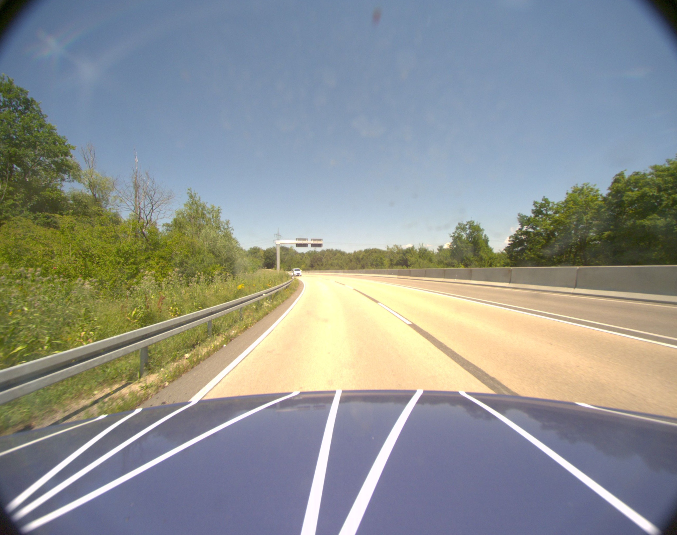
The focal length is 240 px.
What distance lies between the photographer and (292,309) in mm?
10425

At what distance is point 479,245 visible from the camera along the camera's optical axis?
3277 cm

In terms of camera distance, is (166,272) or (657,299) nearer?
(657,299)

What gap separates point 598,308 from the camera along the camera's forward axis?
7.45 m

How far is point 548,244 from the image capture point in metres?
21.7

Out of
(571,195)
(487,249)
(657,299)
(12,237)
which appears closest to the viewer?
(657,299)

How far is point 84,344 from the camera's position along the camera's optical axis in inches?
177

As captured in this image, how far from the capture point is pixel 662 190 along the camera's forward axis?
40.7ft

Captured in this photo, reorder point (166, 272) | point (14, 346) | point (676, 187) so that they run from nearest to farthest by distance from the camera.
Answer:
point (14, 346), point (676, 187), point (166, 272)

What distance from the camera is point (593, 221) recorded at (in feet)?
58.6

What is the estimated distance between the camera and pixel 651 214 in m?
12.8

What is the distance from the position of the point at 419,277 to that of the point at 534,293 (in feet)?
44.7

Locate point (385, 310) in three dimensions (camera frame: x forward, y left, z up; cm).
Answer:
(910, -181, -166)

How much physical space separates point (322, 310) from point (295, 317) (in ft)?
5.07

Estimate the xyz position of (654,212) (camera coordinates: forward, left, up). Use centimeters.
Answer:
(1279, -1692, 295)

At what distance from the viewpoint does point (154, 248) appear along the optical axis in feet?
62.1

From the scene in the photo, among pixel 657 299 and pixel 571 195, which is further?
pixel 571 195

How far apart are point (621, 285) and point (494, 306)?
4405mm

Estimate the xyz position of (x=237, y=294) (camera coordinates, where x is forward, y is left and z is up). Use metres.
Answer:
(12.81, 5.39, -1.47)

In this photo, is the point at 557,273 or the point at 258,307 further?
the point at 557,273

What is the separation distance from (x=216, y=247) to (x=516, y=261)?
30.6 meters

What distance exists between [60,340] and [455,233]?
116ft

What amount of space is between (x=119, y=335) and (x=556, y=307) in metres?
12.3
